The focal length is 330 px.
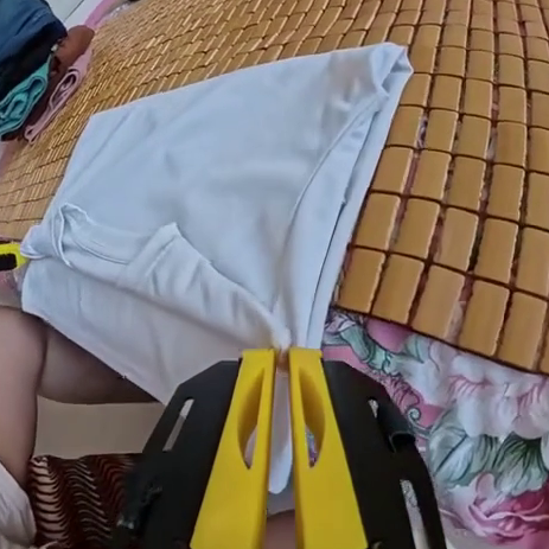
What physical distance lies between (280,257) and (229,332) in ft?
0.19

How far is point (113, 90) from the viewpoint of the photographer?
525mm

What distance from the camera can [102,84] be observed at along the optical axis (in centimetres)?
58.2

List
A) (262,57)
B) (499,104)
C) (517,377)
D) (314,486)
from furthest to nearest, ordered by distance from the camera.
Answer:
(262,57)
(499,104)
(517,377)
(314,486)

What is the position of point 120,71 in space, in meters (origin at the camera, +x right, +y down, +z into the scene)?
(-0.285, -0.400, 0.550)

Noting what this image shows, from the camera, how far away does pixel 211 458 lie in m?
0.07

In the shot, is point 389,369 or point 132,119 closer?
point 389,369

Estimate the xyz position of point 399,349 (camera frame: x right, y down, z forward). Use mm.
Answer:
(70, 40, 175)

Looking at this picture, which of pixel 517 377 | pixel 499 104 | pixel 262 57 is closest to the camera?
pixel 517 377

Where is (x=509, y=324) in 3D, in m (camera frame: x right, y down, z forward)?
(0.123, 0.020, 0.148)

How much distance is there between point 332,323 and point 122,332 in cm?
19.9

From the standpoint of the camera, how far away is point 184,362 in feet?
0.79

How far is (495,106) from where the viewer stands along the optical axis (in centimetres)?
19.4

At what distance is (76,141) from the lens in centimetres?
50.9

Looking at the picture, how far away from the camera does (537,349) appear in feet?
0.45

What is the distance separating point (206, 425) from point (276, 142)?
8.51 inches

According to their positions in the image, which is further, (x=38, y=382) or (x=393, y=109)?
(x=38, y=382)

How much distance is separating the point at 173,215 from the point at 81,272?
138 millimetres

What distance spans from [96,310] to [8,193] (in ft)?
2.23

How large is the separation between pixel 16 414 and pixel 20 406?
0.01 metres

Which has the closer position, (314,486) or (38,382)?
(314,486)

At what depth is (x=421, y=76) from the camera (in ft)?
0.75

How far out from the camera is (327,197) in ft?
0.67
